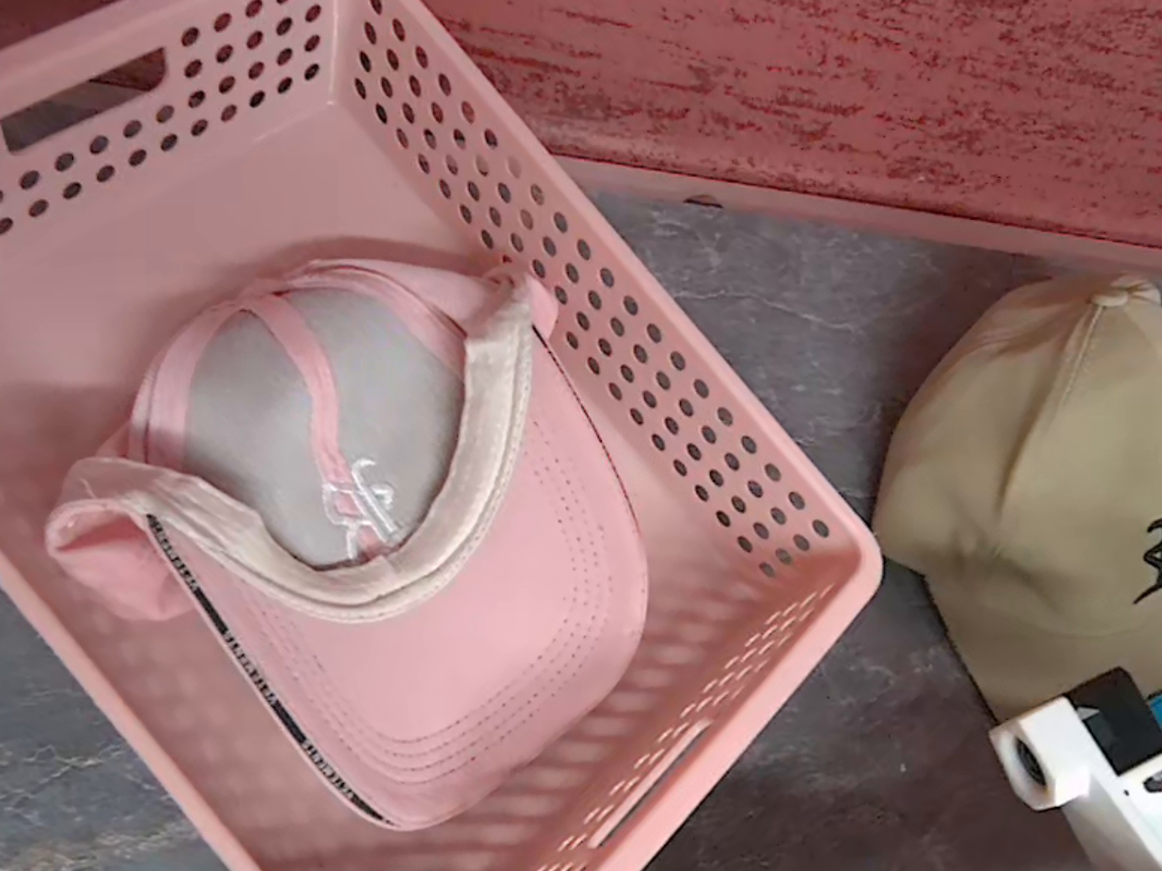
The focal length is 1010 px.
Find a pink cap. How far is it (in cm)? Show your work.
Pixel: (351, 484)
Endpoints: (181, 331), (610, 688)
Span in pixels = sqrt((610 - 181)^2 + (688 - 331)^2) = 558 px
Actual span: about 21.2 cm
Distance = focal length * actual span / span in pixels = 1010 * 21.2 / 558 = 38.4 cm
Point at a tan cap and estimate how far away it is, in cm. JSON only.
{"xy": [1039, 458], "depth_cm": 45.6}
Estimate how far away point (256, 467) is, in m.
0.38
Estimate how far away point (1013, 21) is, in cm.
49.5
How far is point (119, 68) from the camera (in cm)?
38.9
